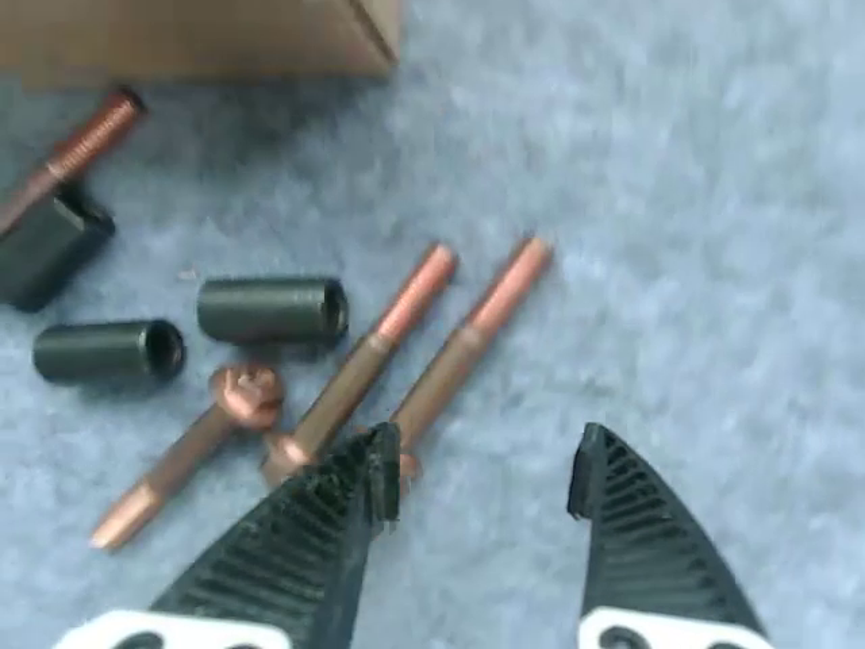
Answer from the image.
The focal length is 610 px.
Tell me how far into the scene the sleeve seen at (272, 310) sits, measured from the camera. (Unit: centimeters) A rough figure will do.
Roughly 15 cm.
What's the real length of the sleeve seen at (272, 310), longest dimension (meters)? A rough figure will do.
About 0.04 m.
